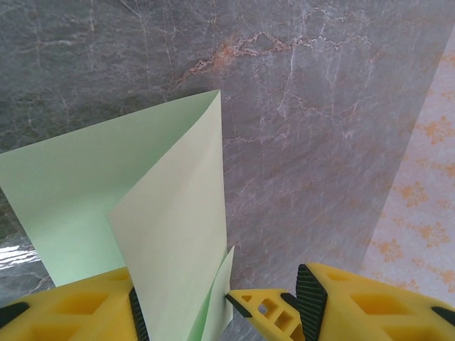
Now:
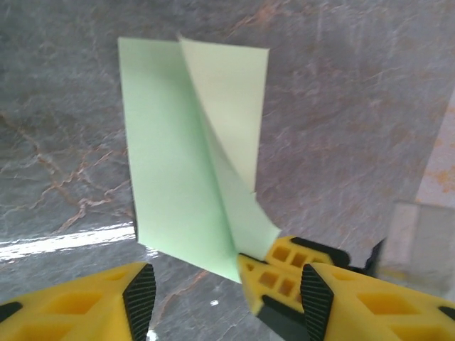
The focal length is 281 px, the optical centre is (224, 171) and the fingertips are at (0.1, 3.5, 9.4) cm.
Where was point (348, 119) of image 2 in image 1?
[320, 156]
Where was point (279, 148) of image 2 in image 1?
[242, 203]
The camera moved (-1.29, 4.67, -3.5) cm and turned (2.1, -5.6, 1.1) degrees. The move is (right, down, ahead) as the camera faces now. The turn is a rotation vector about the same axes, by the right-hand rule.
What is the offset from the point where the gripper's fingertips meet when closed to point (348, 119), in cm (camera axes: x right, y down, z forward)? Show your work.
Same point in image 1: (320, 156)
Lens distortion: small
Without the rotation = (320, 156) rotated by (-2.1, 5.6, -1.1) degrees = (351, 164)
Disparity in y = 164 - 119 = 45 px
Pixels from centre = 164 - 171 = -7 px
Depth = (focal length * move down - pixels from centre * move ahead) / disparity = (281 * 4.67 - (-7) * (-3.5)) / 45 = (1312.27 - 24.5) / 45 = 1287.77 / 45 = 28.6 cm
Right of the camera = (x - centre x) * depth / focal length = (348 - 224) * 28.6 / 281 = 12.6 cm
Down from the camera = (y - centre y) * depth / focal length = (119 - 171) * 28.6 / 281 = -5.3 cm
Offset = (right, down, depth) - fingertips = (12.6, -5.3, 28.6) - (0.1, 3.5, 9.4) = (12.5, -8.8, 19.2) cm
Is that point where the fingertips would close? no
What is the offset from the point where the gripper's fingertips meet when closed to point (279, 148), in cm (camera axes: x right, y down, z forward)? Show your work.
Same point in image 1: (242, 203)
Lens distortion: small
Without the rotation = (242, 203) rotated by (-2.1, 5.6, -1.1) degrees = (271, 213)
Disparity in y = 213 - 148 = 65 px
Pixels from centre = 213 - 171 = 42 px
Depth = (focal length * move down - pixels from centre * move ahead) / disparity = (281 * 4.67 - 42 * (-3.5)) / 65 = (1312.27 - (-147)) / 65 = 1459.27 / 65 = 22.5 cm
Right of the camera = (x - centre x) * depth / focal length = (279 - 224) * 22.5 / 281 = 4.4 cm
Down from the camera = (y - centre y) * depth / focal length = (148 - 171) * 22.5 / 281 = -1.8 cm
Offset = (right, down, depth) - fingertips = (4.4, -1.8, 22.5) - (0.1, 3.5, 9.4) = (4.3, -5.3, 13.1) cm
Is that point where the fingertips would close? no
